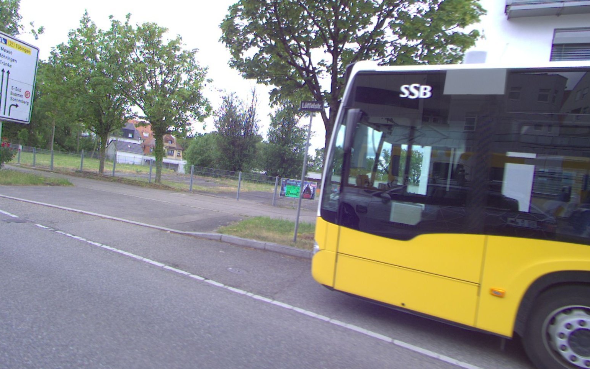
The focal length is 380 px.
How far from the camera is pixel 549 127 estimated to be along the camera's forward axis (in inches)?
142

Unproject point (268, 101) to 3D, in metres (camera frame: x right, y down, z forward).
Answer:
(-0.64, -1.93, 9.10)

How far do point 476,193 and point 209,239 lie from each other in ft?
18.0

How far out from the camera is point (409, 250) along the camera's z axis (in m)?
4.12

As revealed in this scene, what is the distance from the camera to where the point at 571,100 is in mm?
3508

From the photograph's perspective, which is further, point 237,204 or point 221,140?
point 221,140

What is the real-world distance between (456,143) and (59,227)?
760 cm

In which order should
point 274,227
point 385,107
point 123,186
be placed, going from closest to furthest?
point 385,107 → point 274,227 → point 123,186

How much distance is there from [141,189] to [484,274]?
14907 millimetres

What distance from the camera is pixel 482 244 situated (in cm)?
384

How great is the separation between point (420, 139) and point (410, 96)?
0.45 meters

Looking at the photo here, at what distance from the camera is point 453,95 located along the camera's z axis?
3.95 meters

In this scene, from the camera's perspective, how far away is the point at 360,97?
443 centimetres

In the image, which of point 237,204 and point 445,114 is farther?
point 237,204

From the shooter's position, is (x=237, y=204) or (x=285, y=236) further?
(x=237, y=204)

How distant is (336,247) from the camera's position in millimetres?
4449

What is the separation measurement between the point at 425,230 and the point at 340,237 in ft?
3.05

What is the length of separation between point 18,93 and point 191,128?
7.25 meters

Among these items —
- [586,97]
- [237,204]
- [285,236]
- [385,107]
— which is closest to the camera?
[586,97]

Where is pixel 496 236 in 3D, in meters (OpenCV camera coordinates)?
(1.91, 0.48, 3.75)

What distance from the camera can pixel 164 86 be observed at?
59.6 ft

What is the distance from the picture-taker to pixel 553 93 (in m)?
3.55

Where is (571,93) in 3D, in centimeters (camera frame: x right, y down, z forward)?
(246, -78, 353)
